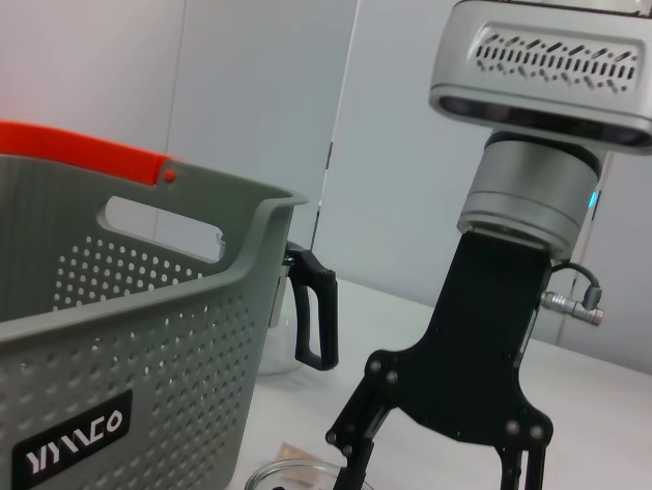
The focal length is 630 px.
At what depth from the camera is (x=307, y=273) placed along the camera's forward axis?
1.838 feet

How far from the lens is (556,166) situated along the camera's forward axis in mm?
264

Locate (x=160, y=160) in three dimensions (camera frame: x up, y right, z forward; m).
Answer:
(0.060, -0.118, 0.449)

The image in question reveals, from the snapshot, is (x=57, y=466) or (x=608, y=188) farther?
(x=608, y=188)

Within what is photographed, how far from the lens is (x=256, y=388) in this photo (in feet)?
1.817

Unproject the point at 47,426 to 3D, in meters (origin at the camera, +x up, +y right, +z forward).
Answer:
(-0.066, -0.101, 0.230)

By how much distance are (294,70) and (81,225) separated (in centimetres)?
43.4

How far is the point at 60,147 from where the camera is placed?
0.469m

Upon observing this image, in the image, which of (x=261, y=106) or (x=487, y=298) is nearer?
(x=487, y=298)

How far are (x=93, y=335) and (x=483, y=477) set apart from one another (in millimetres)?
355

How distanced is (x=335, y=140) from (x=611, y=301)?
1.484 feet

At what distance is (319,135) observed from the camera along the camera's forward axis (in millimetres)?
936

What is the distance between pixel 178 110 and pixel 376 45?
1.294 ft

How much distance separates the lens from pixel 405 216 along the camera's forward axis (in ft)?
3.099

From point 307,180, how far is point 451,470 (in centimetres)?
53.9

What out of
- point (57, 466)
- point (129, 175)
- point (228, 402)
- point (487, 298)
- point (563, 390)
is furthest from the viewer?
point (563, 390)

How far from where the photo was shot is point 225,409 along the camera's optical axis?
35.5 centimetres

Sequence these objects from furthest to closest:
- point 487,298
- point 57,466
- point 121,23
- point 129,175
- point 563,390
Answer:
point 563,390, point 121,23, point 129,175, point 487,298, point 57,466

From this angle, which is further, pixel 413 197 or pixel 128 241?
pixel 413 197

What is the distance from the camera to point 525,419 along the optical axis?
0.274 meters

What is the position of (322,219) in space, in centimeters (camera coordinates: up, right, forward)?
(4.1, -0.5, 101.2)

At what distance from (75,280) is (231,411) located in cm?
18.9

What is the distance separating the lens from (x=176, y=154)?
65.8cm
